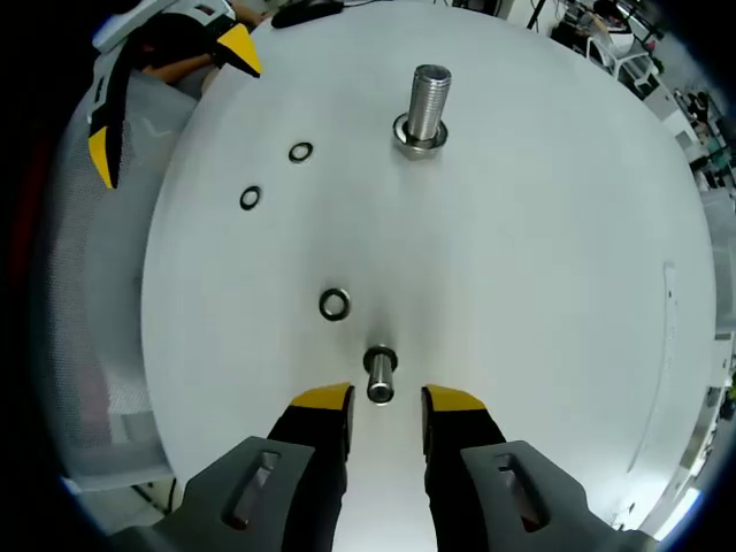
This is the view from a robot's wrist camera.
[INFO] farther target (pixel <572, 259>, pixel <215, 123>): pixel <215, 123>
[INFO] pixel <413, 450> distance from viewpoint (meters): 0.13
[INFO] pixel <510, 105> camera distance (meters): 0.16
[INFO] pixel <361, 89> camera distance (meters): 0.16
